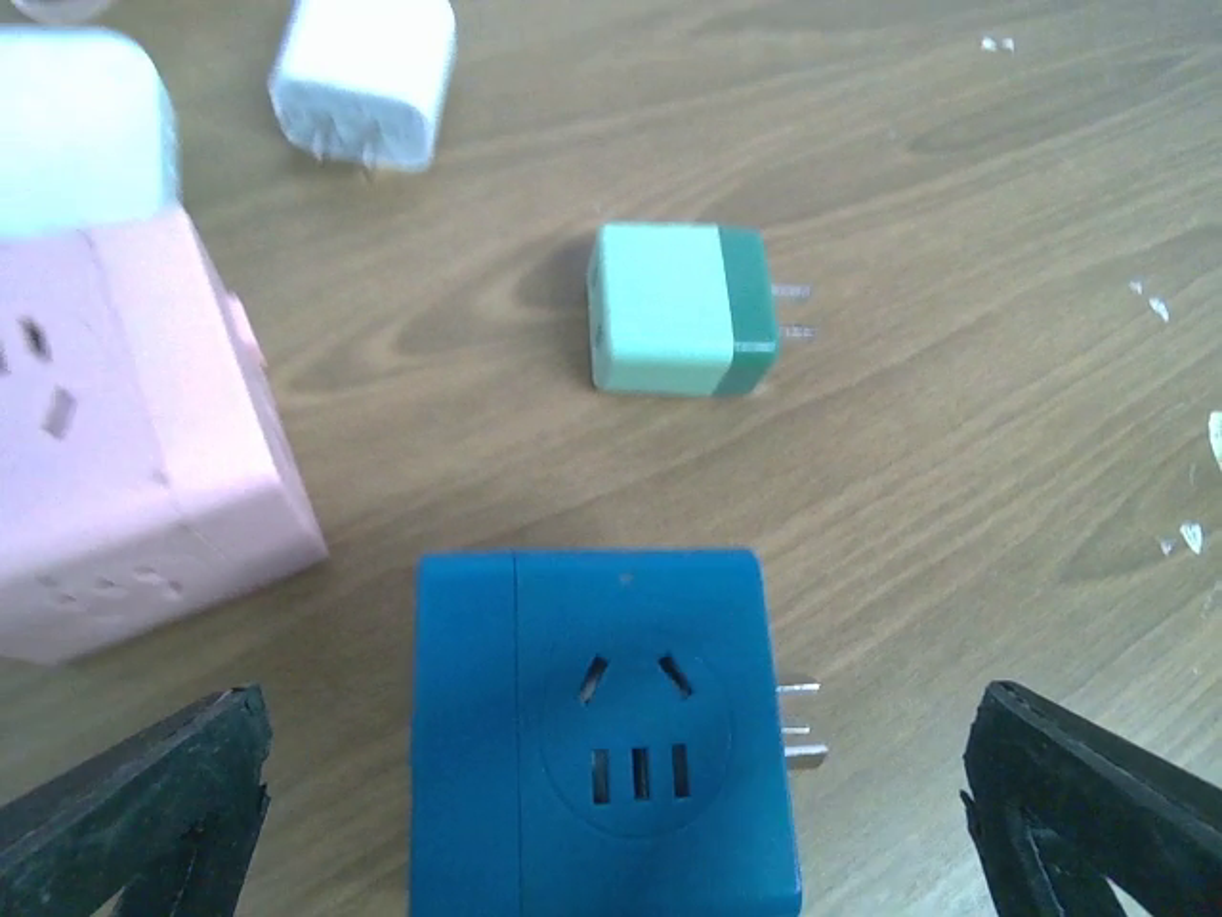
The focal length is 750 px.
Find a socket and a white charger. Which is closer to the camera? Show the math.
Socket: at (155, 501), depth ~ 11.7 cm
White charger: at (358, 85), depth ~ 19.4 cm
Comparison: 11.7 < 19.4
Answer: socket
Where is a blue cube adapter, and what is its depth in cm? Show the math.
Location: (600, 772)
Edges: (413, 733), (781, 733)
Size in pixels = 781 - 413 = 368 px
Physical size ~ 5.7 cm
Depth = focal length * physical size / size in pixels = 750 * 5.7 / 368 = 11.6 cm
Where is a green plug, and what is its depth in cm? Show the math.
Location: (684, 323)
Edges: (685, 224), (685, 394)
Size in pixels = 394 - 224 = 170 px
Physical size ~ 4.4 cm
Depth = focal length * physical size / size in pixels = 750 * 4.4 / 170 = 19.4 cm
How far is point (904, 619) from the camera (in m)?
0.196
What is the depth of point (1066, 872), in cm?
7.9
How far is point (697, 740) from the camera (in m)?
0.116
